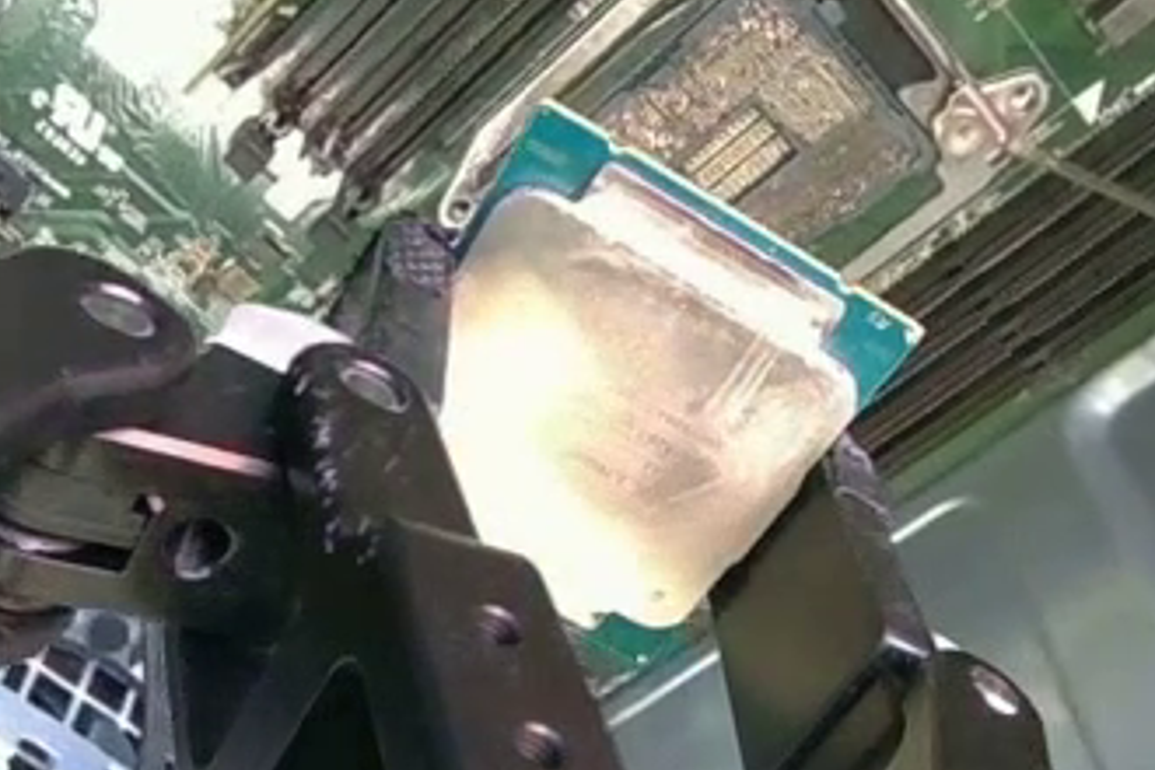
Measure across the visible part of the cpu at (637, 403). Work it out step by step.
Actual size ≈ 4.1 cm
Edges: (453, 287), (787, 498)
Apparent size = sqrt((787 - 453)^2 + (498 - 287)^2) = 395 px
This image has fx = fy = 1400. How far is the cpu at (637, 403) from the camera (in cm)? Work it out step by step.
Depth = focal length * actual size / apparent size = 1400 * 4.1 / 395 = 14.5 cm
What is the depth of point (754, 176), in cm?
27.0
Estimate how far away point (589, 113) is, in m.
0.262
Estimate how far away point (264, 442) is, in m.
0.110
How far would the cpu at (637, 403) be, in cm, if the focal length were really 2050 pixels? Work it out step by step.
Depth = focal length * actual size / apparent size = 2050 * 4.1 / 395 = 21.3 cm
